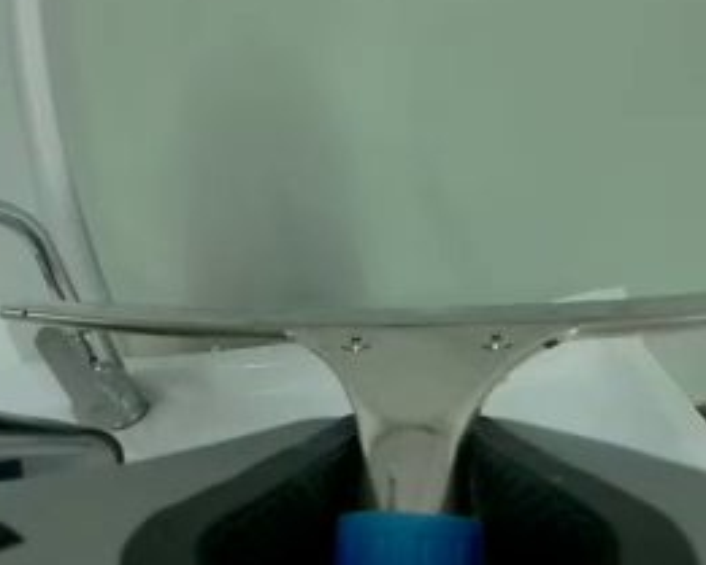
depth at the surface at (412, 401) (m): 0.10
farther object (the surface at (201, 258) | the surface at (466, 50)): surface at (201, 258)
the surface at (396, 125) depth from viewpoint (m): 0.51
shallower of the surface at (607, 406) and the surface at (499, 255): surface at (607, 406)
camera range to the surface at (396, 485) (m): 0.09
